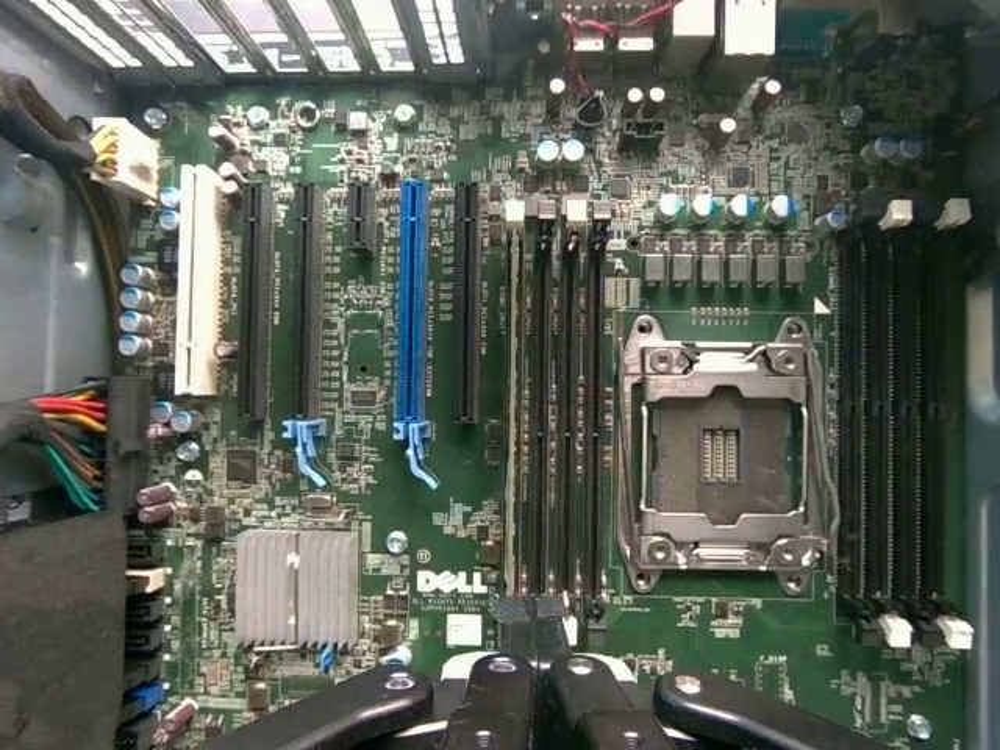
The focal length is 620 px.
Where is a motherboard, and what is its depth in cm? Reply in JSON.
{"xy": [588, 342], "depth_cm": 23.3}
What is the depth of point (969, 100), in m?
0.227
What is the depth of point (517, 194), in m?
0.238
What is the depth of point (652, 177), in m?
0.236
